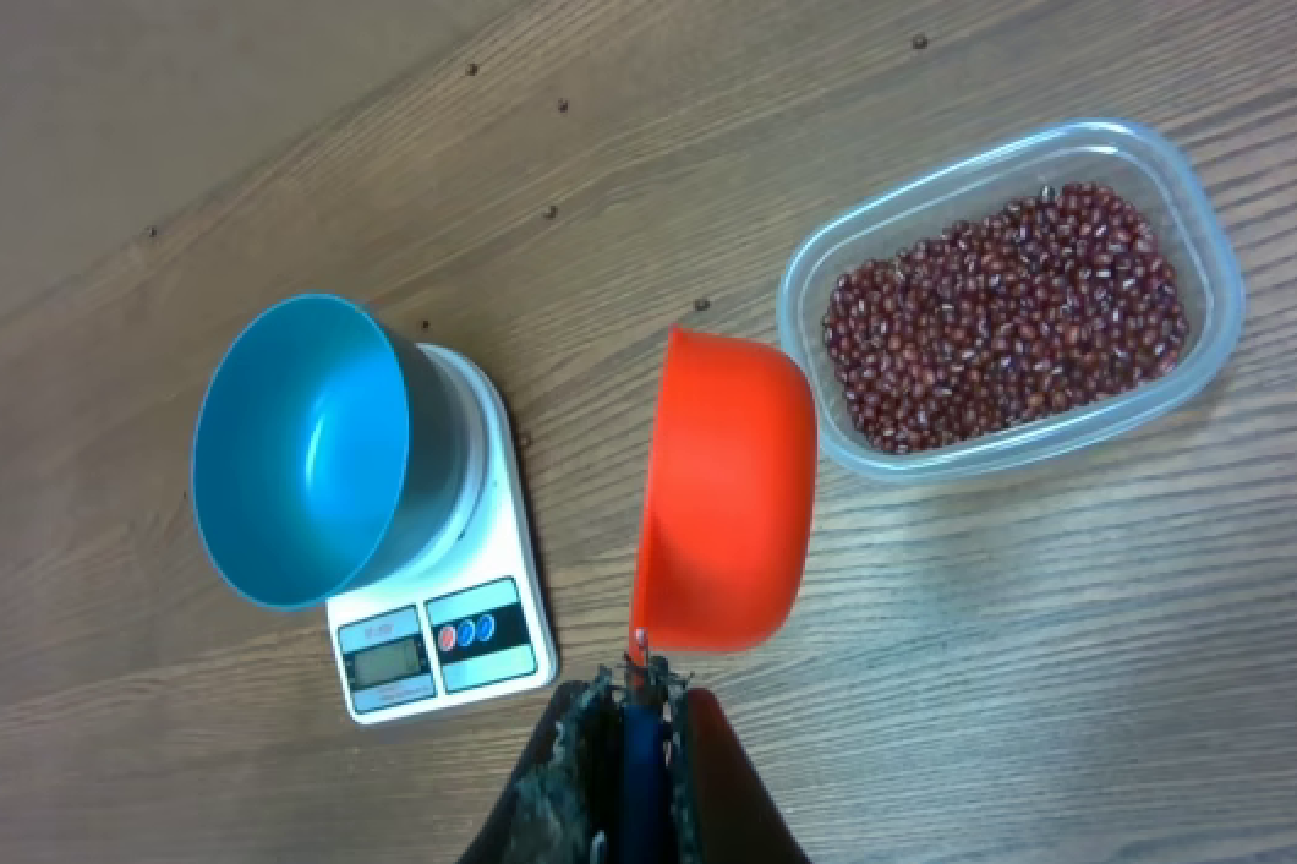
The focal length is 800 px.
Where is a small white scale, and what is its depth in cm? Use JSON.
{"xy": [441, 640], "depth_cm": 46.0}
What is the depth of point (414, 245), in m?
0.539
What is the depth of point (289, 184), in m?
0.610
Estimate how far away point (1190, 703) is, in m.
0.313
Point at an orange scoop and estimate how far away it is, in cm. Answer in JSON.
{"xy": [757, 547], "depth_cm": 10.9}
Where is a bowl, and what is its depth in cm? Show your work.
Pixel: (1112, 150)
Opposite edges: (954, 164), (1066, 452)
Span in pixels = sqrt((1066 - 954)**2 + (452 - 164)**2) = 309 px
True span ~ 12.0 cm
Depth = focal length * true span / span in pixels = 800 * 12.0 / 309 = 31.1 cm
